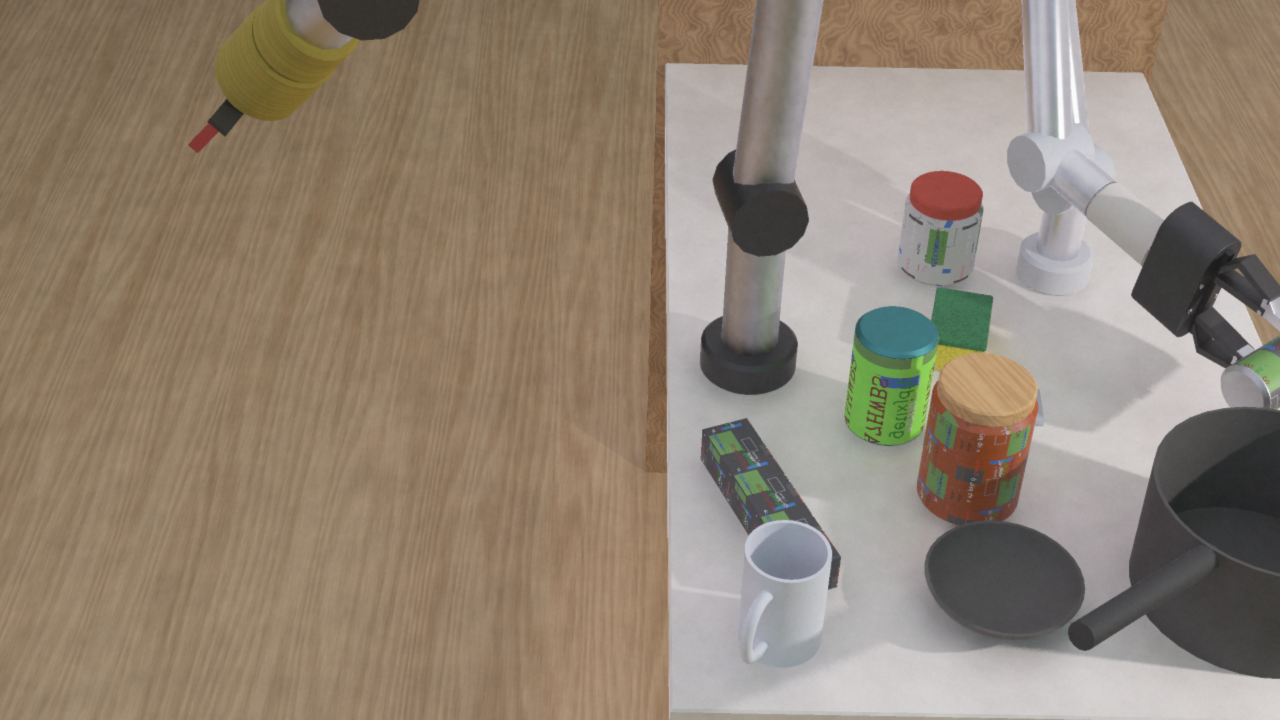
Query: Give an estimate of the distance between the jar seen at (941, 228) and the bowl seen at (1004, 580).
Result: ~42 centimeters.
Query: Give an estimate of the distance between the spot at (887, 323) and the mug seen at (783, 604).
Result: ~32 centimeters.
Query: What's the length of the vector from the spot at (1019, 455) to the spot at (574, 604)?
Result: ~101 centimeters.
